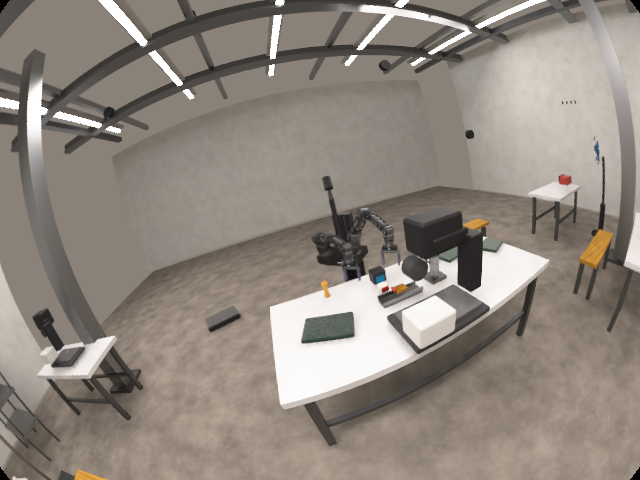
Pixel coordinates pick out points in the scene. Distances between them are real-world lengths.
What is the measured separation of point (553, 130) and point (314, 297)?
6990 millimetres

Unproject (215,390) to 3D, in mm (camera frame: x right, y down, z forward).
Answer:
(-1097, 1580, 1964)

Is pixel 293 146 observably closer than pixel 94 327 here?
No

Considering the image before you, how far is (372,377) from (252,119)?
8.32 metres

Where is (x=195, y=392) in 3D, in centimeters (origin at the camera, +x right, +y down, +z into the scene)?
(-134.9, 165.2, 194.0)

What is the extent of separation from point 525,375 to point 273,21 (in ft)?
19.21

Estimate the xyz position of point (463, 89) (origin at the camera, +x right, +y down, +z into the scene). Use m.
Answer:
(4.854, -5.091, 5.820)

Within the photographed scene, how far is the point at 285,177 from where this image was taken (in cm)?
804.2

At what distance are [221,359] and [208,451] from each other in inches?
49.72

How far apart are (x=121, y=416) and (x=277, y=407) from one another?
6.634 feet

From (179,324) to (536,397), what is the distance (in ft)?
15.60

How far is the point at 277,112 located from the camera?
737.8cm

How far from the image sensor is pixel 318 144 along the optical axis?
8.00 m

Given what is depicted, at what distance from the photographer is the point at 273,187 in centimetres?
803.4

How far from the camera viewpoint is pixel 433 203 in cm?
666.4

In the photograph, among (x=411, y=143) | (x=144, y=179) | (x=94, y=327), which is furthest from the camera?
(x=411, y=143)

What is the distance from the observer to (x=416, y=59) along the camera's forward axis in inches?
219.35

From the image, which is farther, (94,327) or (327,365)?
(94,327)

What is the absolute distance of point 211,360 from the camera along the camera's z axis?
8.019ft

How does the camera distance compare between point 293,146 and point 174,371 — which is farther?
point 293,146

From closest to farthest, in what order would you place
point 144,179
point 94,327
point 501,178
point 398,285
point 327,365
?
point 327,365
point 398,285
point 94,327
point 501,178
point 144,179

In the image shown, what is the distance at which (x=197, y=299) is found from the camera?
423.1cm

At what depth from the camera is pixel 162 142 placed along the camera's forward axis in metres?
6.64
